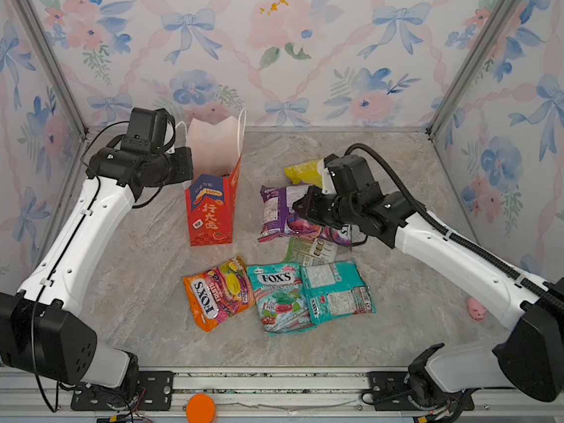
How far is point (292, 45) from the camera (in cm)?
103.8
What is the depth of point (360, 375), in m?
0.790
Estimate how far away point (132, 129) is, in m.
0.591
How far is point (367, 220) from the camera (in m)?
0.589
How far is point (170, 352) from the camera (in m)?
0.804
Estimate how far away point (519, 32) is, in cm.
90.3
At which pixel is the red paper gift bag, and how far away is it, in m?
(211, 193), 0.820 m
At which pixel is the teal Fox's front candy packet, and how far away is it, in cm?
(281, 293), 85.8 cm
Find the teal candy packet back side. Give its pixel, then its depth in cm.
(332, 289), 86.4 cm
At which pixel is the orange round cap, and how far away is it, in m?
(202, 407), 0.653 m
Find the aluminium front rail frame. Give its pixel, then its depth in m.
(278, 407), 0.735 m
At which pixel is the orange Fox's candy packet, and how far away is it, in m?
(219, 294), 0.853 m
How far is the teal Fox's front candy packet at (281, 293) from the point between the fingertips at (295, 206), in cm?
21.0
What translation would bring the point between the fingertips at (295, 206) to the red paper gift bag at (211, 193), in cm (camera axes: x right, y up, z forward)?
-18.7, 2.8, -0.8
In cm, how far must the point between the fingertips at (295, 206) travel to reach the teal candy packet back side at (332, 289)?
22.2
